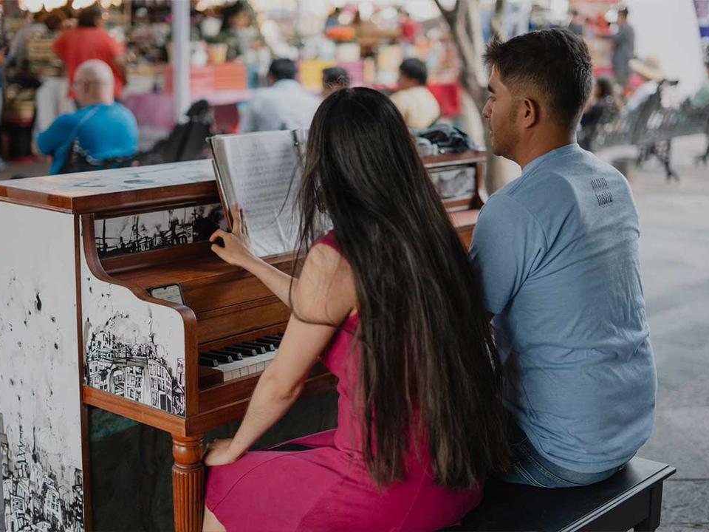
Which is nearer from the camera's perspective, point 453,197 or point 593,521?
point 593,521

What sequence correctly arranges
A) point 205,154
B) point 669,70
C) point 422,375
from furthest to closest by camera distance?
point 669,70, point 205,154, point 422,375

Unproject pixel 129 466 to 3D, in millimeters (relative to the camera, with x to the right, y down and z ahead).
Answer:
(-622, 555, 2713)

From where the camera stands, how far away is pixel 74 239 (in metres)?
2.33

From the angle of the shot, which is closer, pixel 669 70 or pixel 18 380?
pixel 18 380

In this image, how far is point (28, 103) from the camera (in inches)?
413

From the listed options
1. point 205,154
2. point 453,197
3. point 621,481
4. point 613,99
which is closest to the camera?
point 621,481

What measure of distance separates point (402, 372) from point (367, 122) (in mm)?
485

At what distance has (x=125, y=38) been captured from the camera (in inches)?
454

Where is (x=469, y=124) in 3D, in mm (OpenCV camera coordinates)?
(979, -1205, 8306)

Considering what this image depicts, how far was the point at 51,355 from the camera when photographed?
2.49 m

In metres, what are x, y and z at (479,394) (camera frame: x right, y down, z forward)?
(0.25, 0.26, 1.96)

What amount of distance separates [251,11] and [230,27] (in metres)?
0.46

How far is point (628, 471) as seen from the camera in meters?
2.31

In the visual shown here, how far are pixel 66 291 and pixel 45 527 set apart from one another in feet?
2.30

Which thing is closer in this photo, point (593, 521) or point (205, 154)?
point (593, 521)

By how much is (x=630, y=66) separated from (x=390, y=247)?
13.5 metres

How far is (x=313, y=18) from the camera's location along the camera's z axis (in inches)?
552

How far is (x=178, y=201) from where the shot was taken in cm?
255

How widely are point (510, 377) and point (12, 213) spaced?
4.33ft

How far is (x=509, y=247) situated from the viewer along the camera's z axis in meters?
2.00

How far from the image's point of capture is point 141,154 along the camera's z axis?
5108mm

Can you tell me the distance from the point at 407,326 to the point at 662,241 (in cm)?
624
